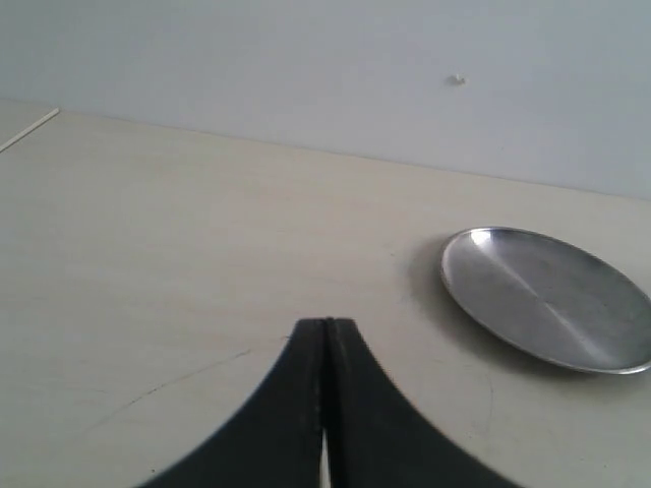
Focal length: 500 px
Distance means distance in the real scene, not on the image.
dist the spot at pixel <18, 81> to the spot at pixel <315, 77>: 39.5 centimetres
larger camera distance the spot at pixel <380, 409> or the spot at pixel <153, 373>: the spot at pixel <153, 373>
distance from camera to the spot at pixel <315, 77>: 64.3 centimetres
camera depth of the spot at pixel <18, 81>: 67.0 centimetres
nearest to cam (the spot at pixel <328, 112>|the spot at pixel <250, 314>): the spot at pixel <250, 314>
the spot at pixel <22, 334> distance from viewpoint: 35.7 centimetres
point-to-point distance the spot at pixel <250, 314>–the spot at pixel <22, 334>: 16.1 centimetres
